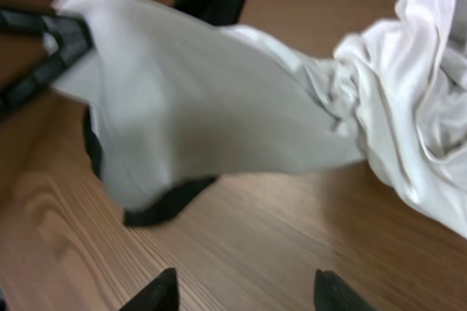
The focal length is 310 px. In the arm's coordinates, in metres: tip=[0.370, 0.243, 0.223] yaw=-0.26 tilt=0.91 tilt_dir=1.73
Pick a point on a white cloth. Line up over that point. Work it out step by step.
White cloth: pixel (431, 100)
Spot straight below the gripper: (370, 289)
Error right in the picture ≈ 0.074 m
Error up in the picture ≈ 0.133 m
Picture right, in the arm's axes = (cos(yaw), sin(yaw)) = (cos(-0.26), sin(-0.26)) = (0.966, -0.257)
Picture up, in the arm's axes = (-sin(yaw), cos(yaw)) = (0.257, 0.966)
Move = error right × picture right + error up × picture up = 0.074 × (0.966, -0.257) + 0.133 × (0.257, 0.966) = (0.106, 0.109) m
New position = tip + move = (0.370, 0.243) + (0.106, 0.109) = (0.476, 0.352) m
Length of the move = √(0.106² + 0.109²) = 0.152 m
Lined up already (within 0.02 m)? 0.152 ≥ 0.02, so no
